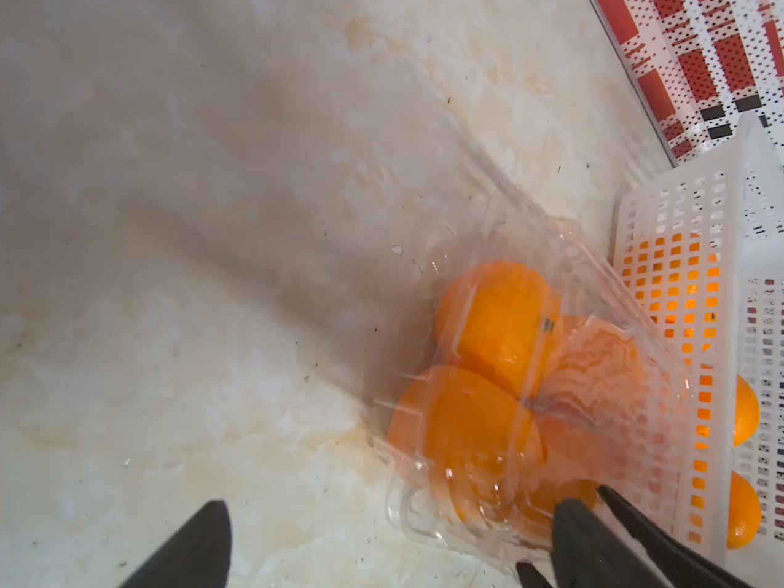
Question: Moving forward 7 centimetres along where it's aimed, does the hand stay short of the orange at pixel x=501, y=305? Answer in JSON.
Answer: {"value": true}

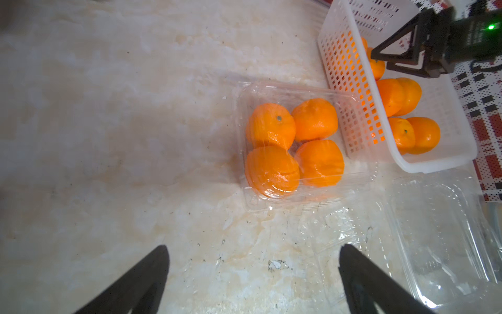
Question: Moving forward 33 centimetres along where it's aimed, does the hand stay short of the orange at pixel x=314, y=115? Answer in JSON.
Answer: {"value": false}

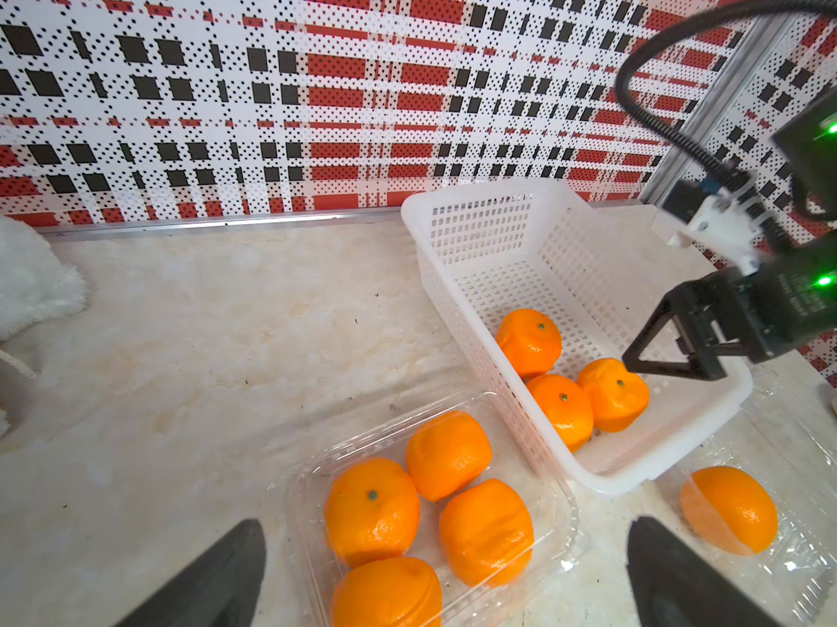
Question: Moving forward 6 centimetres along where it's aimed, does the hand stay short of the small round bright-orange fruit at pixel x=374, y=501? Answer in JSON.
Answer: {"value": true}

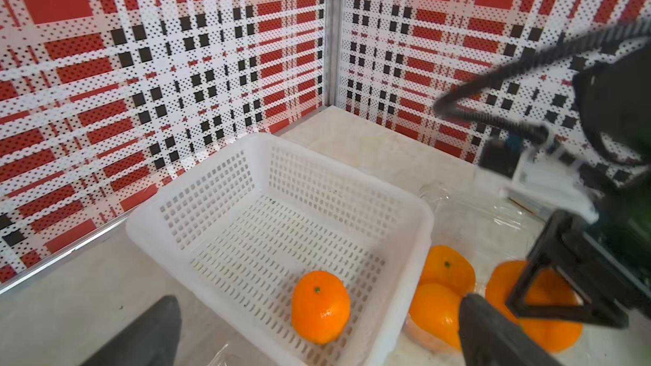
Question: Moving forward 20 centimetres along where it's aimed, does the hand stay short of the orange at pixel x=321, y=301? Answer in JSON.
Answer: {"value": false}

